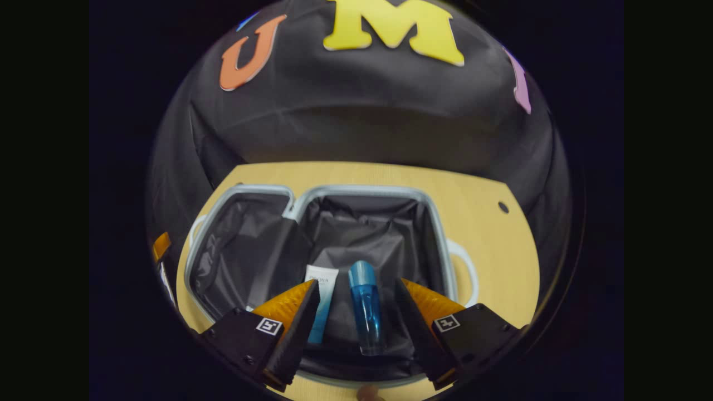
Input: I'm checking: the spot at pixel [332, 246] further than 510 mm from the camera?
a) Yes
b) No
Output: b)
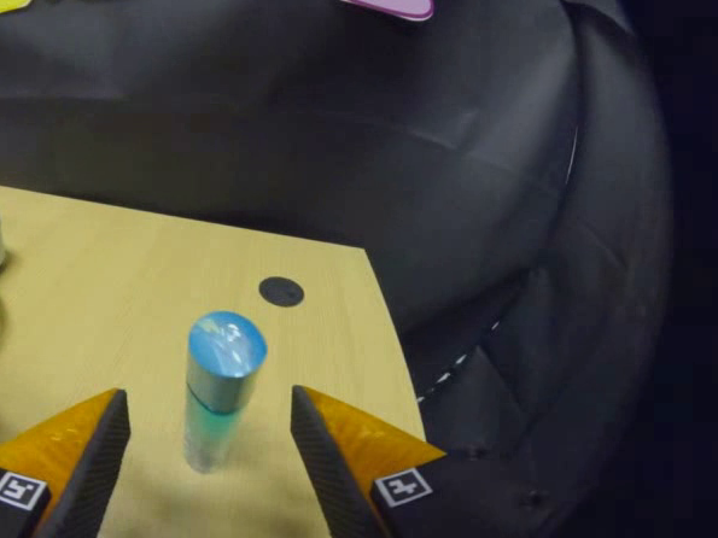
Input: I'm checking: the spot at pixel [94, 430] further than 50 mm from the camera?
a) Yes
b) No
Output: a)
